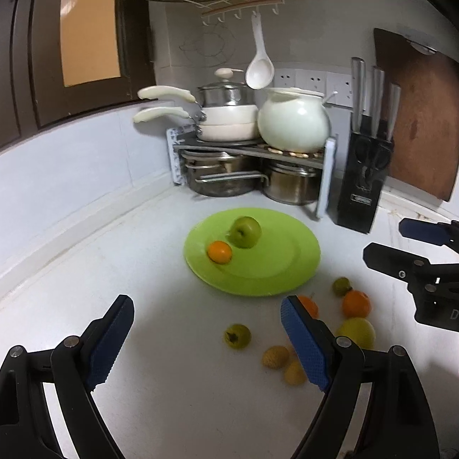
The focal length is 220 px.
true width of the small orange = 3.9 centimeters
width of the green apple located at (246, 232) in scene = 4.9 centimeters
the yellow-green apple located at (356, 332) camera range = 17.3 centimeters
3D distance between the green plate located at (280, 268) and the black knife block located at (365, 177) = 24.7 centimeters
nearer the camera, the black knife block or the small green fruit = the small green fruit
